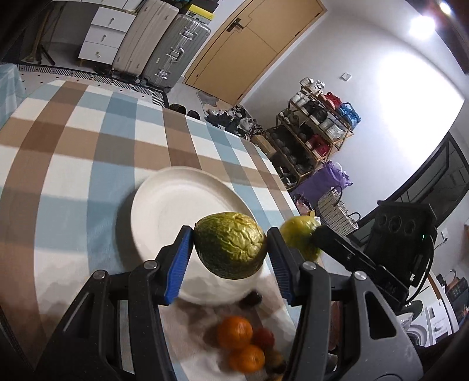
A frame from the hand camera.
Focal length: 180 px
A grasp on the wrinkled green avocado requires a jaw opening of about 4 cm.
From the viewpoint of this photo, the red fruit is 18 cm away.
A string stretched from the red fruit seen at (264, 337) to the wrinkled green avocado seen at (230, 245) would measure 20 cm.
